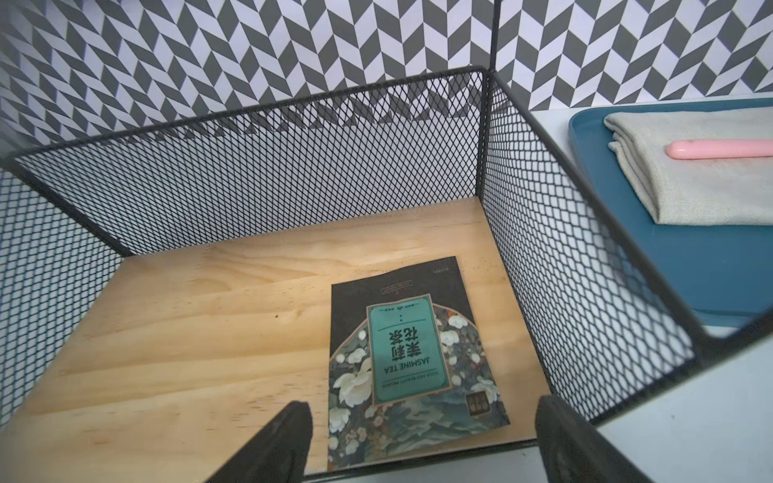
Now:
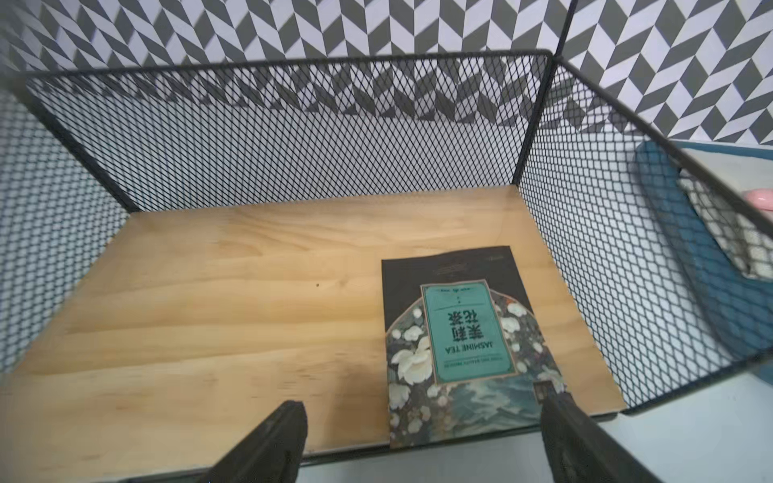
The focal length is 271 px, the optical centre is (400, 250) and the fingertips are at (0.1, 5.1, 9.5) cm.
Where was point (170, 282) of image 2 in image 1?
[150, 322]
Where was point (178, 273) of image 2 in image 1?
[157, 312]
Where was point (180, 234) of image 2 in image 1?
[163, 274]
